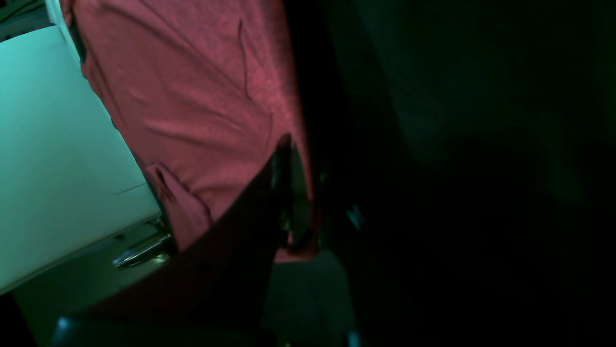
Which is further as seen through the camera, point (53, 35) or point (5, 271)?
point (53, 35)

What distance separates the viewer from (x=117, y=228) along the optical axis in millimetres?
680

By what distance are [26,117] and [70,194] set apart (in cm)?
25.7

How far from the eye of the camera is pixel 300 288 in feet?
0.66

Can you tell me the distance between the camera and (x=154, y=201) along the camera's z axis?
2.427ft

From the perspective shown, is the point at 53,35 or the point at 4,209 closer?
the point at 4,209

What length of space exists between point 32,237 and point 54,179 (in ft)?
0.49

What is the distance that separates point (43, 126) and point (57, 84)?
0.15 meters

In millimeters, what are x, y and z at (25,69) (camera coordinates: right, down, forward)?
(-817, -301, 745)

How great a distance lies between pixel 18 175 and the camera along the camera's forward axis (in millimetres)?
640

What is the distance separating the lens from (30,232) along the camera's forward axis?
60.5 cm

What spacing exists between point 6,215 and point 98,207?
178 mm

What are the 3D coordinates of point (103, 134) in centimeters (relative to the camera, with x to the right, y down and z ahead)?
(-59.3, -11.3, 75.6)

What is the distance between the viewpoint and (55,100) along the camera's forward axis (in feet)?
2.43

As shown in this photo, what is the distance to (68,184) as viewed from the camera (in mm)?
673

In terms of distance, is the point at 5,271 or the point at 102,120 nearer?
the point at 5,271

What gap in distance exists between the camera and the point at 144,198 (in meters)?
0.73

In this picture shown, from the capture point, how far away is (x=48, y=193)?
0.65 m

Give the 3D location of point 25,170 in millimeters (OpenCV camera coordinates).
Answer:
(-710, -9, 649)

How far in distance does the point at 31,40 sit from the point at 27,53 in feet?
0.17

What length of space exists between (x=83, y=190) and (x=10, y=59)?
464 millimetres
